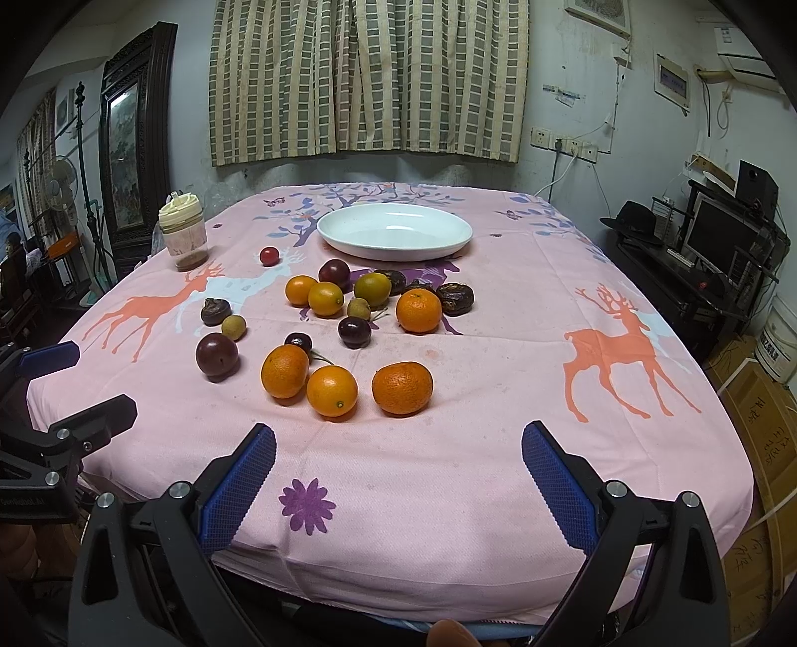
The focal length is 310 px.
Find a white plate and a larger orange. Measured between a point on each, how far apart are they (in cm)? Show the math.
White plate: pixel (394, 232), depth ≈ 52.1 cm
Larger orange: pixel (330, 387), depth ≈ 20.8 cm
Difference across the image ≈ 22.5 cm
Depth difference = 52.1 − 20.8 = 31.3 cm
Straight-line distance = √(difference across the image² + depth difference²) = √(22.5² + 31.3²) = 38.5 cm
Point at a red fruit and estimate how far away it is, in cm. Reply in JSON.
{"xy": [269, 255], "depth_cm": 42.3}
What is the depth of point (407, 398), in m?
0.21
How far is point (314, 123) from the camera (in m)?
0.99
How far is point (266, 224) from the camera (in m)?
0.57
